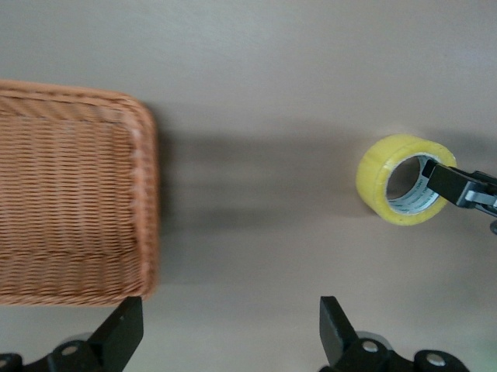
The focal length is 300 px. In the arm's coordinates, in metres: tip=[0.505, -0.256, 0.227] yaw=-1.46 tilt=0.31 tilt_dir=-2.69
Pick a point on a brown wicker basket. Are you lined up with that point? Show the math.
Brown wicker basket: at (77, 194)
Going straight down, the gripper lands at: (222, 171)
Error right in the picture ~ -0.175 m
Error up in the picture ~ -0.018 m
Picture right, in the arm's axes = (cos(yaw), sin(yaw)) = (cos(-1.46), sin(-1.46)) = (0.111, -0.994)
Picture up, in the arm's axes = (-sin(yaw), cos(yaw)) = (0.994, 0.111)
Move = error right * picture right + error up * picture up = -0.175 * (0.111, -0.994) + (-0.018) * (0.994, 0.111) = (-0.037, 0.172) m
Goal = tip + move = (0.505, -0.256) + (-0.037, 0.172) = (0.468, -0.084) m
Length of the move = sqrt((-0.037)**2 + 0.172**2) = 0.176 m
Lined up (within 0.02 m)? 0.176 >= 0.02, so no
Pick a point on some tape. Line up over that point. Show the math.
Tape: at (381, 173)
Going straight down, the gripper lands at: (222, 171)
Error right in the picture ~ 0.188 m
Error up in the picture ~ 0.001 m
Picture right, in the arm's axes = (cos(yaw), sin(yaw)) = (cos(-1.46), sin(-1.46)) = (0.111, -0.994)
Picture up, in the arm's axes = (-sin(yaw), cos(yaw)) = (0.994, 0.111)
Move = error right * picture right + error up * picture up = 0.188 * (0.111, -0.994) + 0.001 * (0.994, 0.111) = (0.022, -0.187) m
Goal = tip + move = (0.505, -0.256) + (0.022, -0.187) = (0.527, -0.443) m
Length of the move = sqrt(0.022**2 + (-0.187)**2) = 0.188 m
Lined up before moving (within 0.02 m)? 0.188 >= 0.02, so no
